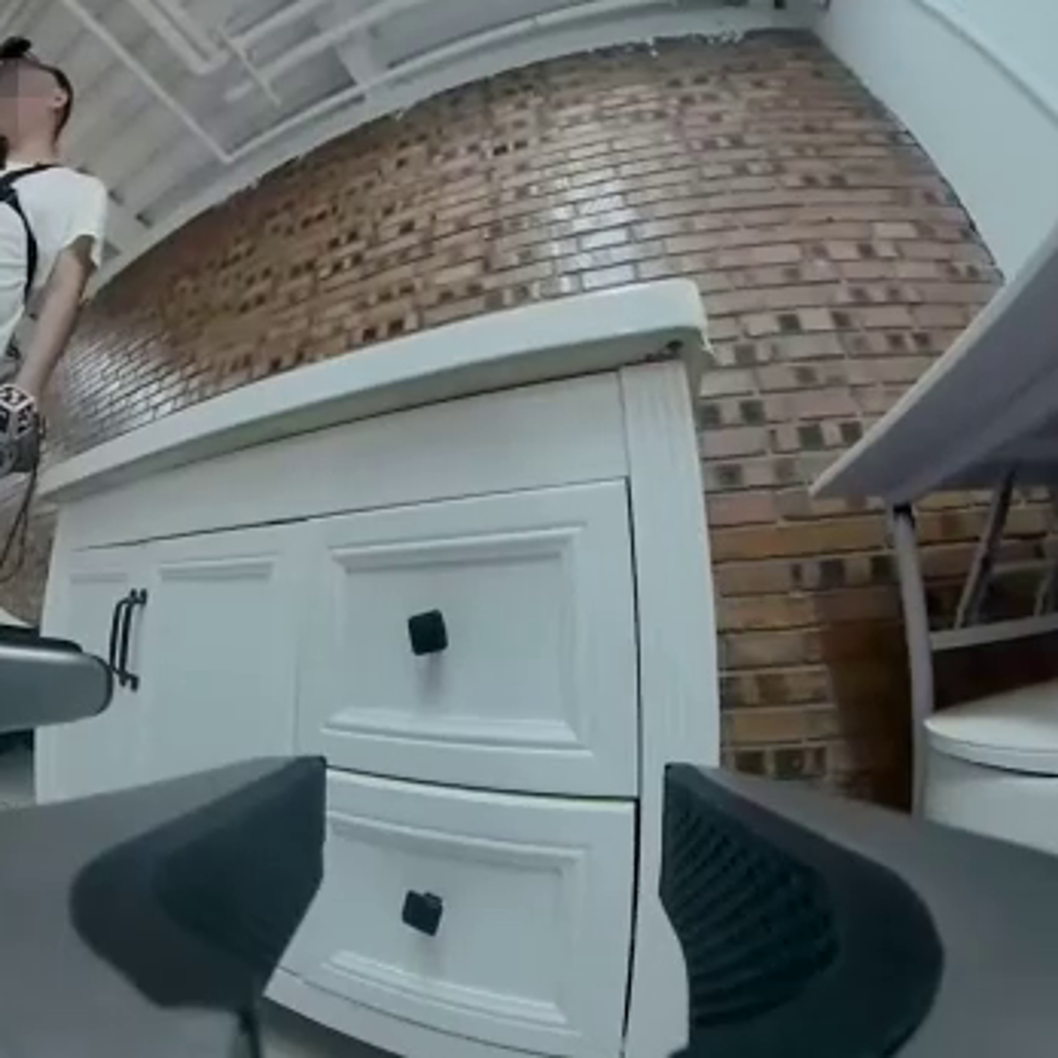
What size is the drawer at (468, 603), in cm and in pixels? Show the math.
Actual size ≈ 21.0 cm
Edge pixels: (468, 501), (468, 785)
Apparent size = 785 − 501 = 284 px
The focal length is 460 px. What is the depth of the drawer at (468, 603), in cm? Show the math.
Distance = focal length × actual size ÷ apparent size = 460 × 21.0 ÷ 284 = 34.0 cm
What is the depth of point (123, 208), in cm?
210.3
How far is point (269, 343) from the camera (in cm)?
127.2
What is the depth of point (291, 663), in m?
0.39
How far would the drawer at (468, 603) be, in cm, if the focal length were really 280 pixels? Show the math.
Distance = focal length × actual size ÷ apparent size = 280 × 21.0 ÷ 284 = 20.7 cm
